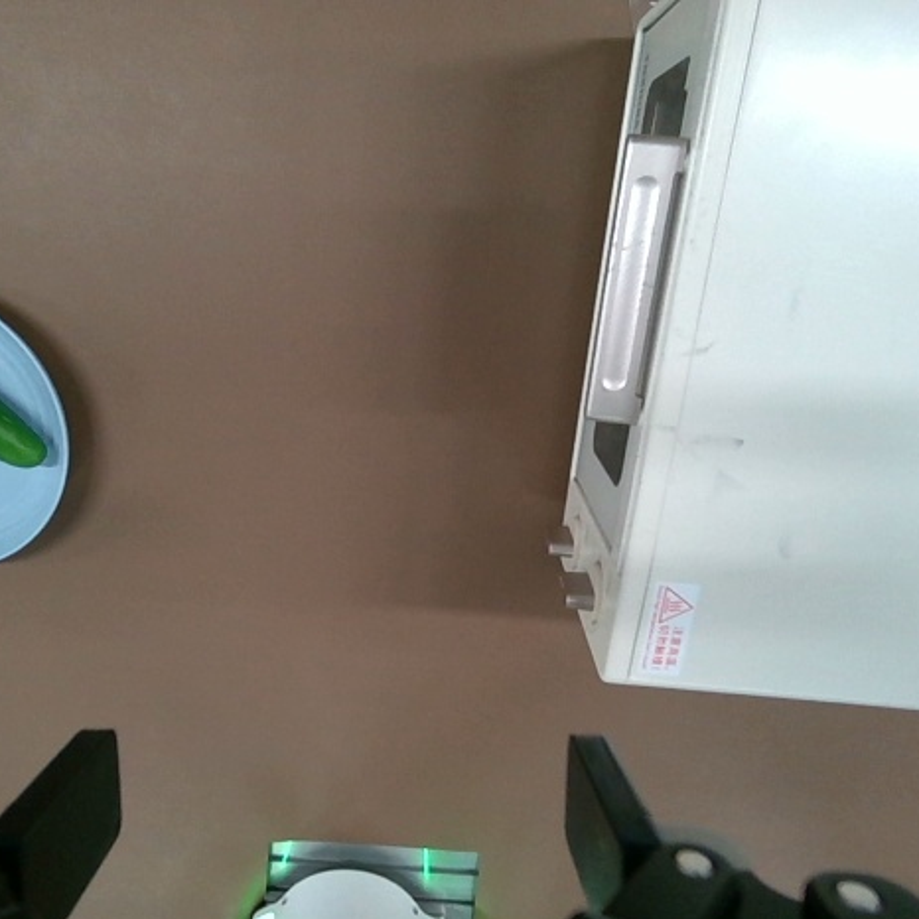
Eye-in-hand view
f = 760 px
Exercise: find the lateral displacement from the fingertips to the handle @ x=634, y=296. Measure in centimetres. Right: 11.7 centimetres
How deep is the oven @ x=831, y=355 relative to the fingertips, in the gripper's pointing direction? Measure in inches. About 8.2 inches
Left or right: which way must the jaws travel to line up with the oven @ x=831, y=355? Right
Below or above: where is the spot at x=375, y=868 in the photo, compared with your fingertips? Below
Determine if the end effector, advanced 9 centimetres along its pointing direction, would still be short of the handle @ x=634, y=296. Yes
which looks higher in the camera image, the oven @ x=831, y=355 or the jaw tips The oven @ x=831, y=355
